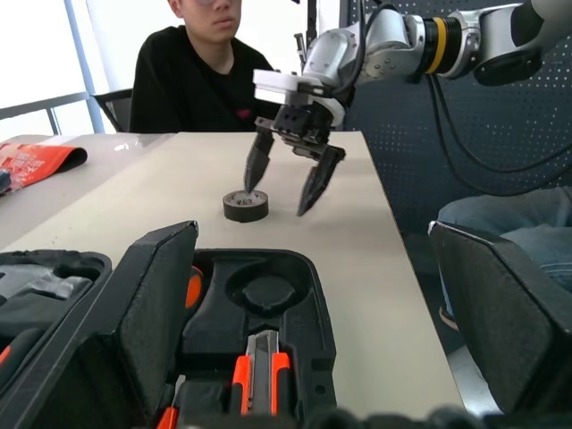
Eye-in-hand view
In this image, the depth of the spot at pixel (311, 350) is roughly 7.4 inches.
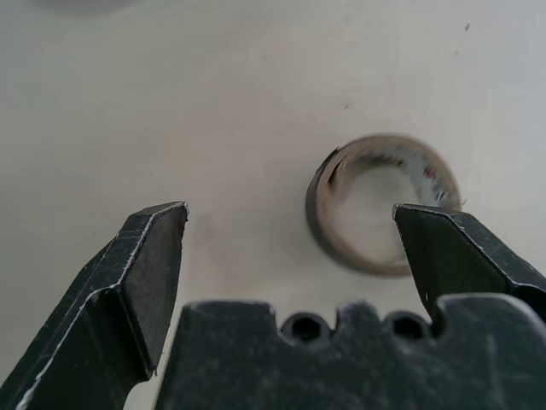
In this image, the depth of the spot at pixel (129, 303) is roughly 2.4 inches.
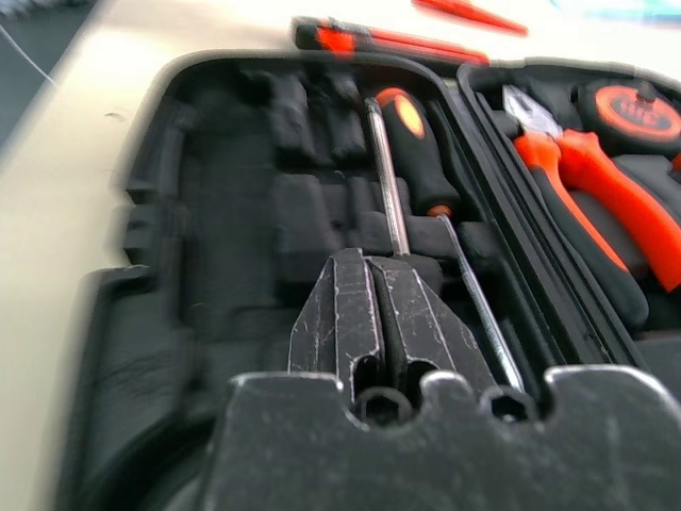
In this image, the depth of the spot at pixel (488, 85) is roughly 9.4 inches.
